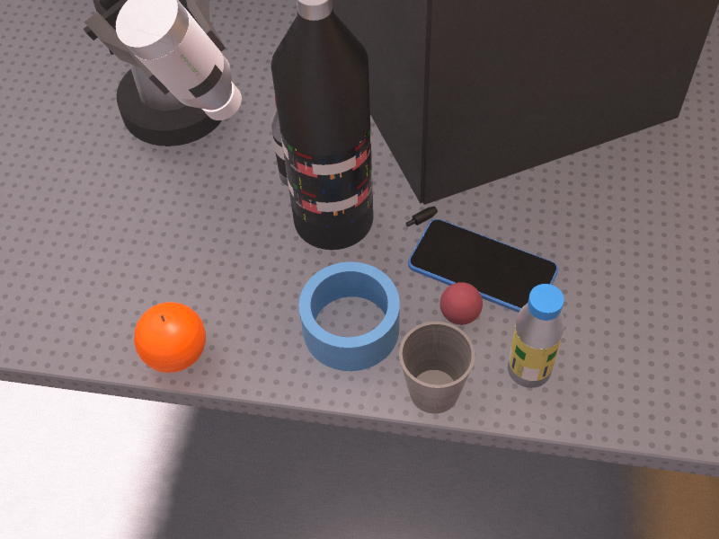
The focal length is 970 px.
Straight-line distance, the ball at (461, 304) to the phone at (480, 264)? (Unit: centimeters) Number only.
7.9
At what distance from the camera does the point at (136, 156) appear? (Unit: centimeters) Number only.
112.1
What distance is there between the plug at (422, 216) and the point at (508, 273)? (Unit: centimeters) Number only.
11.4
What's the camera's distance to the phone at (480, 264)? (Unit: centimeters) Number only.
101.3
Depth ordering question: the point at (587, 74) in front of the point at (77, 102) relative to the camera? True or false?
True.
